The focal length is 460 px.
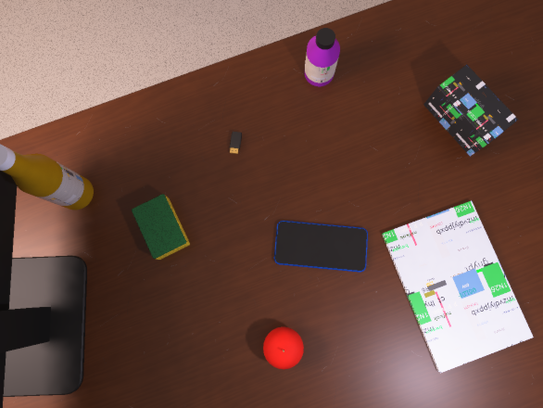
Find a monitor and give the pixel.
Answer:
(29, 288)

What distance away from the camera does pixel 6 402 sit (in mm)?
737

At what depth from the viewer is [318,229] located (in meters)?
0.77

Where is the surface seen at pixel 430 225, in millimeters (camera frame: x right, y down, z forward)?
(265, 36, 767)

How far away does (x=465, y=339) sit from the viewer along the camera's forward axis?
0.73 meters

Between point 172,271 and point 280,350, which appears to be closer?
point 280,350

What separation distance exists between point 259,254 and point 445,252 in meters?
0.31

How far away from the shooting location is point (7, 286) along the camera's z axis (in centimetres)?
68.1

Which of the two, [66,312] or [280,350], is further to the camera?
[66,312]

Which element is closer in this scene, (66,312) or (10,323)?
(10,323)

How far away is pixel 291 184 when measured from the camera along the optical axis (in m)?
0.79

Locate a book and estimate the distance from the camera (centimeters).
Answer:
(456, 286), 74.9 centimeters

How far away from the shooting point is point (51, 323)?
749 millimetres

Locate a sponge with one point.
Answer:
(160, 227)

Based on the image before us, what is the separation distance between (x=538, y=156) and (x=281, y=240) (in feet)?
1.54

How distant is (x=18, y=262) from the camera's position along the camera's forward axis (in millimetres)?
767

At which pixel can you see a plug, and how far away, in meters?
(235, 142), 0.800 meters

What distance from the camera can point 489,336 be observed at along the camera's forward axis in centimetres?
73.4

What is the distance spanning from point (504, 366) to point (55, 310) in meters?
0.73

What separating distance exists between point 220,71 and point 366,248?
408 millimetres

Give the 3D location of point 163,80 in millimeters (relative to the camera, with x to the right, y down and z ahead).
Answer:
(-365, -418, 1550)
